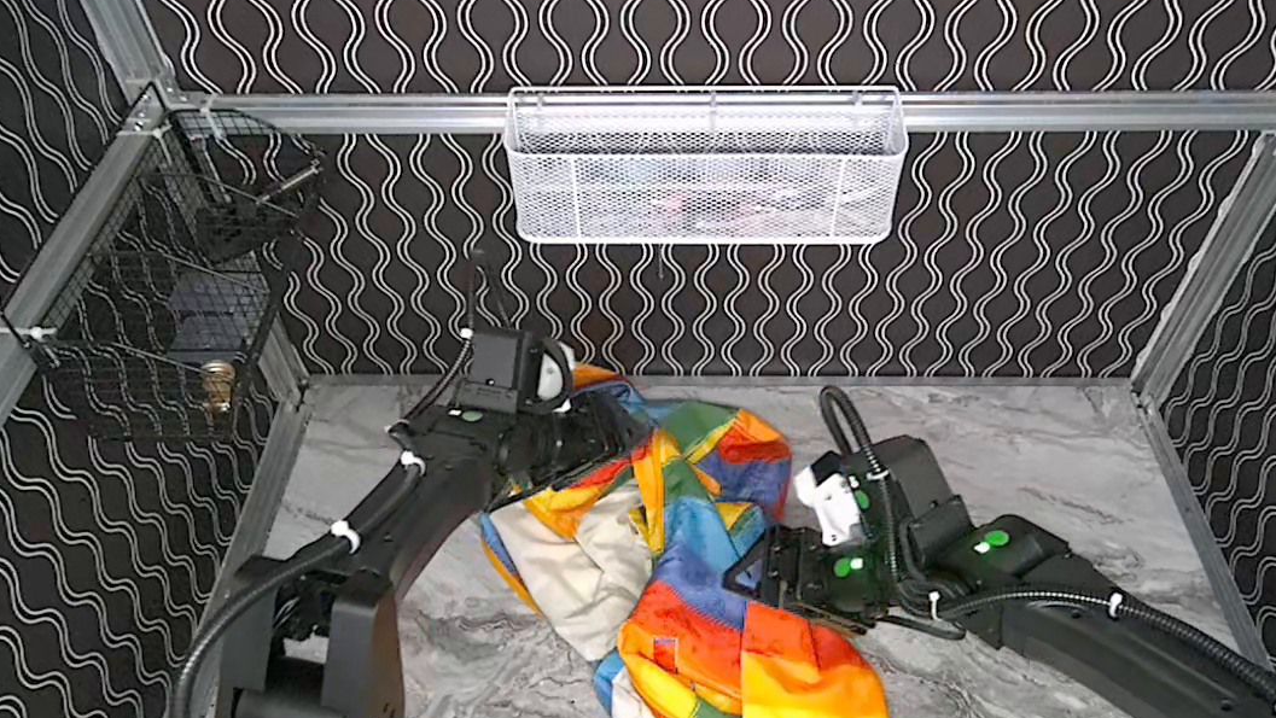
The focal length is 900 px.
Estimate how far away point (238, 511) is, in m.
1.14
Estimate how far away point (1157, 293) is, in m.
1.15
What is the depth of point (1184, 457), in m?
1.19
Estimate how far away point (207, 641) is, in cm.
46.5
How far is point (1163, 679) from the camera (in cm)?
50.0
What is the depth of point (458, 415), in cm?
71.0
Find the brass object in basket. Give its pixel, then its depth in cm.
(219, 373), 82.0 cm
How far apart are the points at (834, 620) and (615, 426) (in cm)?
27.2
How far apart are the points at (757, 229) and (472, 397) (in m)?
0.36
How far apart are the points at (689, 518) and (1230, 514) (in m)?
0.67
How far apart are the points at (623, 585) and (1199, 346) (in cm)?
80.8
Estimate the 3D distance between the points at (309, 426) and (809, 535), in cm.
74.3
